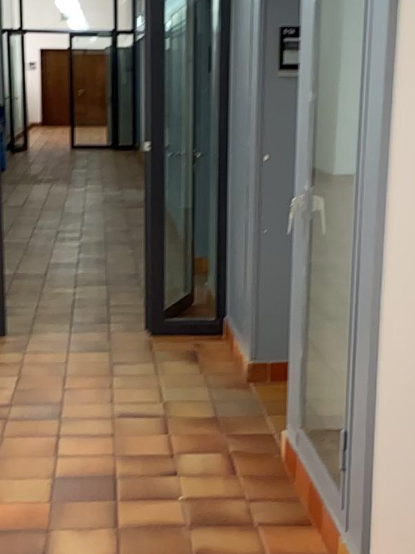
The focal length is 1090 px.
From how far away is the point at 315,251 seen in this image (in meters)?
3.75

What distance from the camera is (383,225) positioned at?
3172 mm

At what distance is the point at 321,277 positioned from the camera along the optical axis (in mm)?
3705

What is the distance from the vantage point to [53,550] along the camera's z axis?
364 centimetres

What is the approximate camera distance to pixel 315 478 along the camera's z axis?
4028mm

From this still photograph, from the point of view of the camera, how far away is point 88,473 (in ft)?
14.2

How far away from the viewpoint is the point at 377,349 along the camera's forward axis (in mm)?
3203
